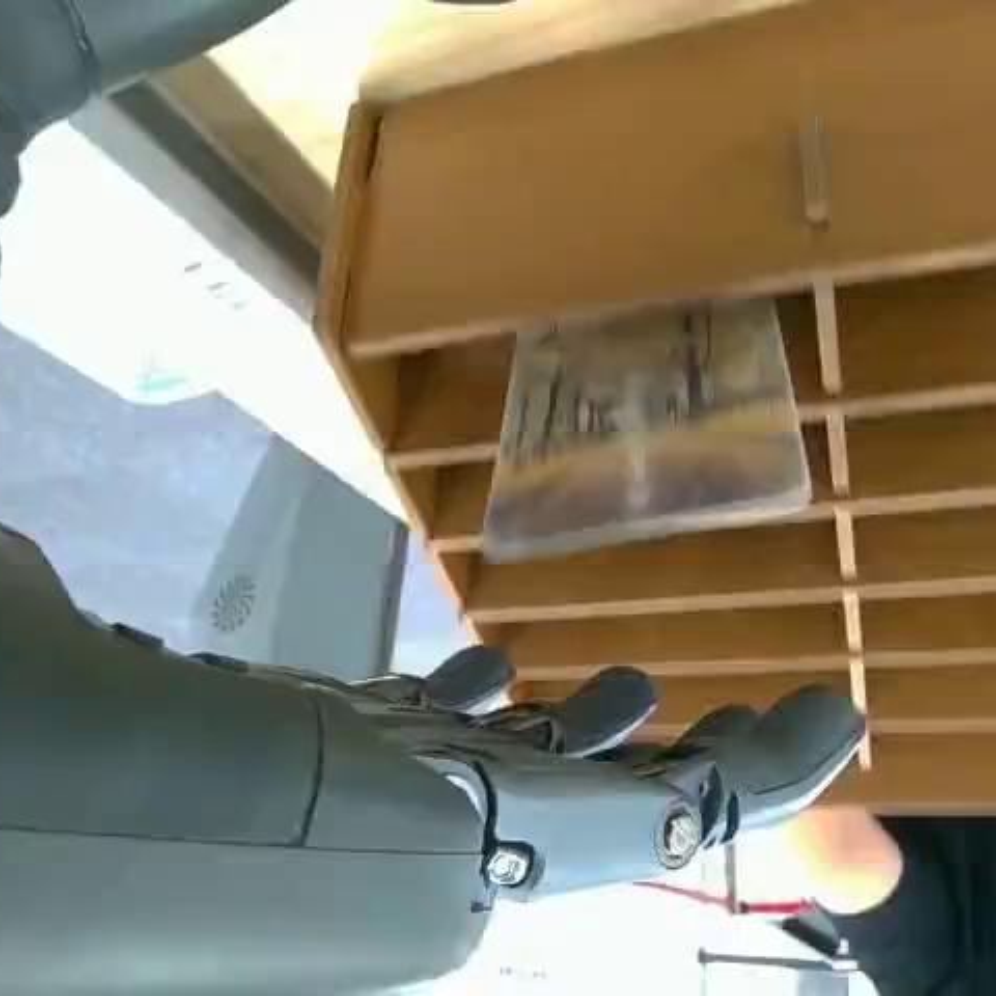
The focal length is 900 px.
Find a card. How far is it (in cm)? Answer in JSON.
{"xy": [648, 428], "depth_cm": 15.4}
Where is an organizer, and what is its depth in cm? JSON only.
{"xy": [947, 208], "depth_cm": 14.5}
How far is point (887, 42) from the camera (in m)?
0.165
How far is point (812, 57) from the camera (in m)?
0.170
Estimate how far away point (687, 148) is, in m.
0.170
